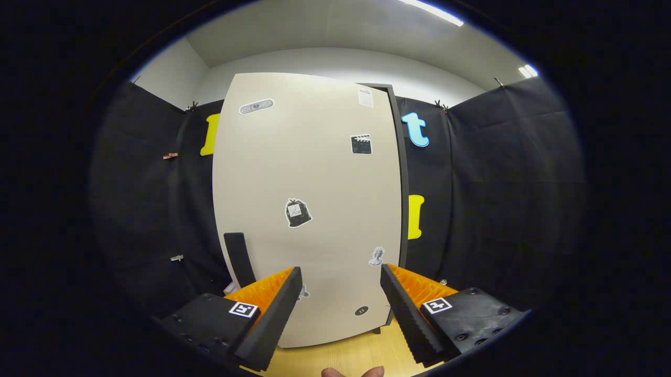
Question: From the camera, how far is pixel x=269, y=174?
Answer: Around 263 mm

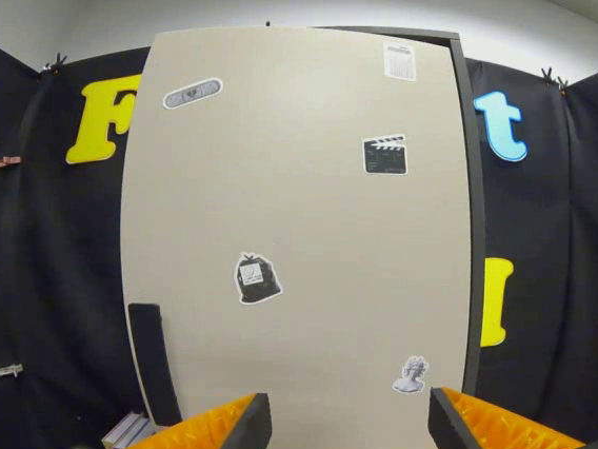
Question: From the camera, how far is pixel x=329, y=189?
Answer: Around 331 mm

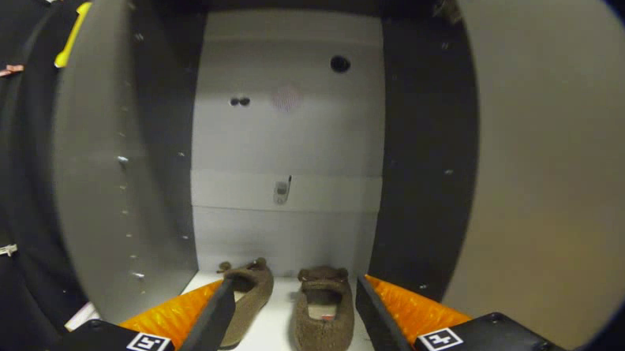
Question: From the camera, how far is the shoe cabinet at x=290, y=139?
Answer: Around 428 mm

